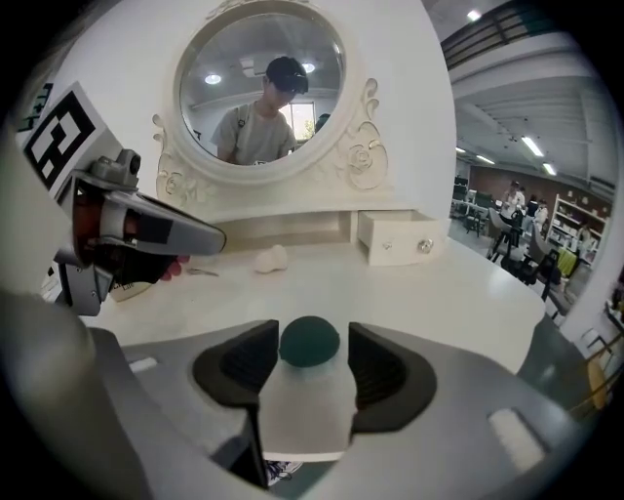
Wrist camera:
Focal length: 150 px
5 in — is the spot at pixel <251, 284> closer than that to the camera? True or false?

false

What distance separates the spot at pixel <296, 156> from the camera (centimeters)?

31.0 cm

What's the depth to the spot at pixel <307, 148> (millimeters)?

304 mm

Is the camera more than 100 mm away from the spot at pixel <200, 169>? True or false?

true

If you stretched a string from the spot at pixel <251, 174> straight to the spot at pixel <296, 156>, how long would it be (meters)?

0.117 m

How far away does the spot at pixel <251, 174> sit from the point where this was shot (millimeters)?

315 mm

